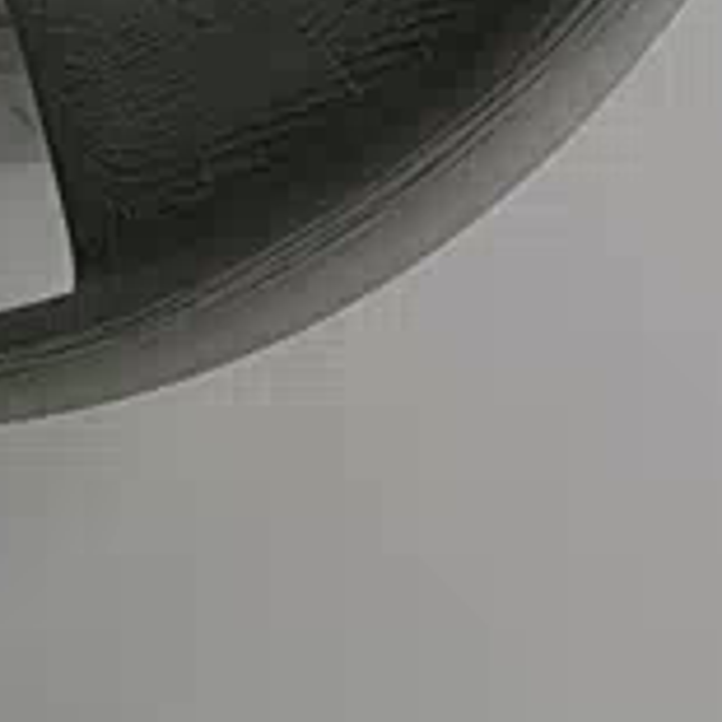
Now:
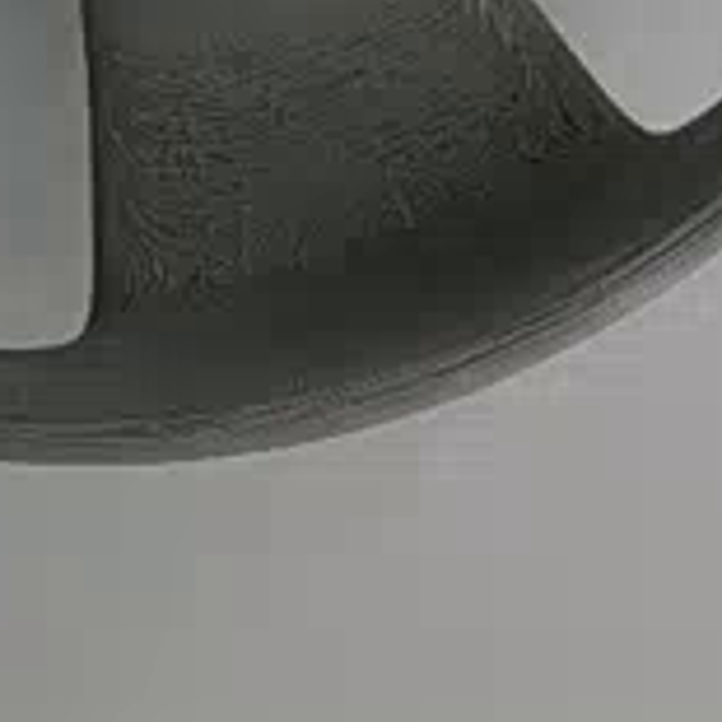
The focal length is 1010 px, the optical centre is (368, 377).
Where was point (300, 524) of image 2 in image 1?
[150, 566]
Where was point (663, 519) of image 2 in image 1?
[407, 529]
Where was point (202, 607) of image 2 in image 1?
[84, 637]
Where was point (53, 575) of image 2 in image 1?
out of view
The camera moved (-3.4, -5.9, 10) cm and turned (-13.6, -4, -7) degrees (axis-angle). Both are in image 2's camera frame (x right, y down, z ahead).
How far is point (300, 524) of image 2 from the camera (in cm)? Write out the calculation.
Match in image 1: (150, 566)
Lens distortion: small
With the camera's turn undone = (150, 566) rotated by (13.6, 4, 7) degrees = (219, 301)
Disparity in y = 301 - 524 = -223 px
Pixels from centre = 301 - 377 = -76 px
Depth = (focal length × move down - pixels from centre × move ahead) / disparity = (1010 × (-5.9) - (-76) × 10) / (-223) = (-5959 - (-760)) / (-223) = -5199 / (-223) = 23.3 cm
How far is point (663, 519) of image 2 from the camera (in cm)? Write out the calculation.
Match in image 1: (407, 529)
Lens distortion: small
With the camera's turn undone = (407, 529) rotated by (13.6, 4, 7) degrees = (473, 296)
Disparity in y = 296 - 519 = -223 px
Pixels from centre = 296 - 377 = -81 px
Depth = (focal length × move down - pixels from centre × move ahead) / disparity = (1010 × (-5.9) - (-81) × 10) / (-223) = (-5959 - (-810)) / (-223) = -5149 / (-223) = 23.1 cm
